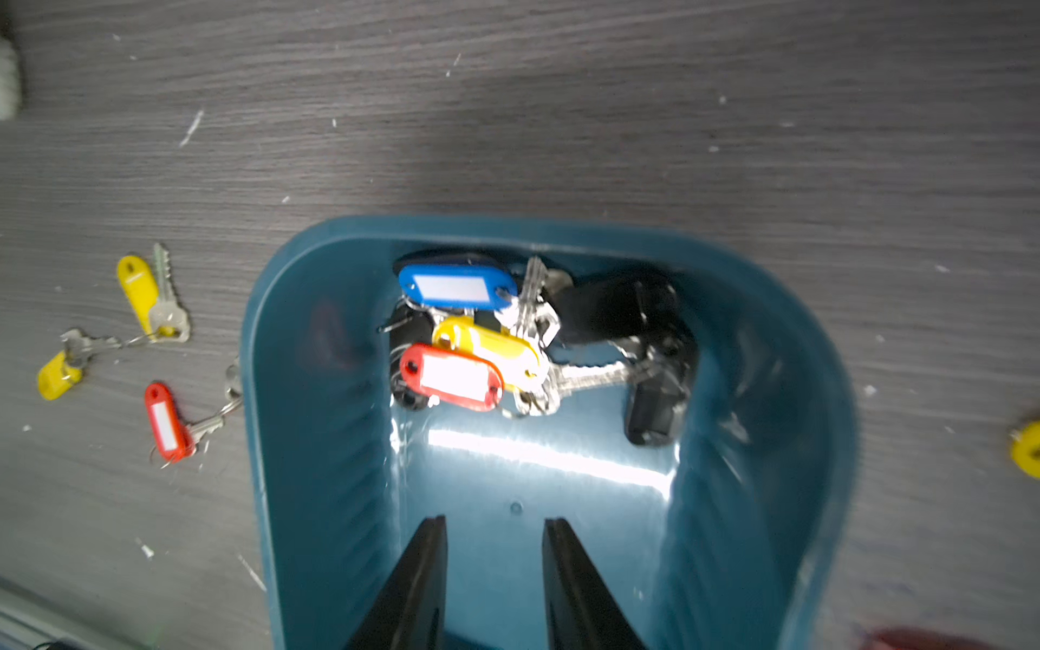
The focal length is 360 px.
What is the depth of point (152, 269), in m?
0.217
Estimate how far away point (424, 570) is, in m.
0.069
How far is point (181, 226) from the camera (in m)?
0.203
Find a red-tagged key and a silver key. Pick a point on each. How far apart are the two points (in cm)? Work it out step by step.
Red-tagged key: pixel (449, 375), depth ≈ 14.7 cm
Silver key: pixel (168, 314), depth ≈ 21.8 cm
Offset across the image ≈ 18.2 cm
Depth offset = 21.8 - 14.7 = 7.1 cm
Straight-line distance = √(offset across the image² + depth offset²) = √(18.2² + 7.1²) = 19.5 cm
